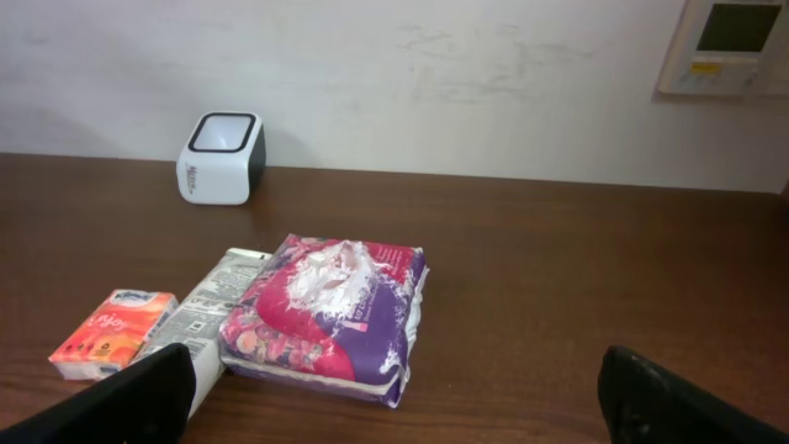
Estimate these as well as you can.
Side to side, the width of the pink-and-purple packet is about 126 mm.
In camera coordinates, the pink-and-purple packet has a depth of 257 mm.
